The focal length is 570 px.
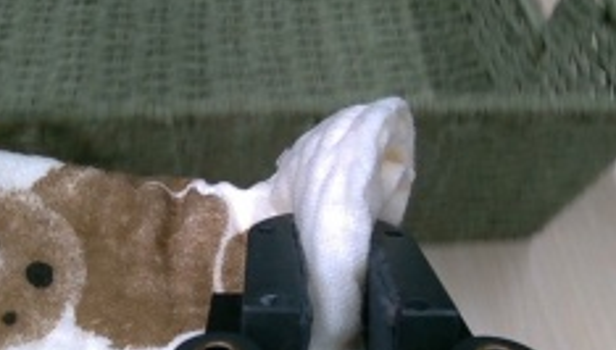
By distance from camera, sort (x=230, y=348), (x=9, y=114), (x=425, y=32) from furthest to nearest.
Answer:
(x=425, y=32), (x=9, y=114), (x=230, y=348)

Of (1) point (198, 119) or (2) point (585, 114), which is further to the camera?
(2) point (585, 114)

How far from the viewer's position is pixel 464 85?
38.5 cm

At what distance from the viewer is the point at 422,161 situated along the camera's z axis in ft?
0.81

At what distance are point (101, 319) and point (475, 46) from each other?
0.37m

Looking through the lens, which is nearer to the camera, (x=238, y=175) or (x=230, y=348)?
(x=230, y=348)

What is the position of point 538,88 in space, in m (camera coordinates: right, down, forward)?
(0.124, -0.046, 0.323)

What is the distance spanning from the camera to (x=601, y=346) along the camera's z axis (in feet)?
0.98

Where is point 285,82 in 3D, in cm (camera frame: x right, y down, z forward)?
(-1.5, -5.8, 37.2)

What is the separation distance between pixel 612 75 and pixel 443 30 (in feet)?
0.55

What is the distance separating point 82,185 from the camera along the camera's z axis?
8.7 centimetres

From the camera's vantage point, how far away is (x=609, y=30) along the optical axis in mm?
270

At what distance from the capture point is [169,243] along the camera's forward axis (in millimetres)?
89

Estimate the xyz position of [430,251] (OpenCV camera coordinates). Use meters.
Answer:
(0.067, 0.042, 0.318)

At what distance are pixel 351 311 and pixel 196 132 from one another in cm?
14.2

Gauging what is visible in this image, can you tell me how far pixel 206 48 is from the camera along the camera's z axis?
380 millimetres

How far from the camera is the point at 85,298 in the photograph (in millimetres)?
83

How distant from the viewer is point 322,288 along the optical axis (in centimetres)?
8.6

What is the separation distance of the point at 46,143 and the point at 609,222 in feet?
1.01

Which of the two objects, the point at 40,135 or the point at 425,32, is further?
the point at 425,32

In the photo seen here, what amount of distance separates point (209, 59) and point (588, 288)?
26.3 cm

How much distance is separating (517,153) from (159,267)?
198mm

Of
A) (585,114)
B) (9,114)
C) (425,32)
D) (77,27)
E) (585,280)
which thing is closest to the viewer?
(9,114)
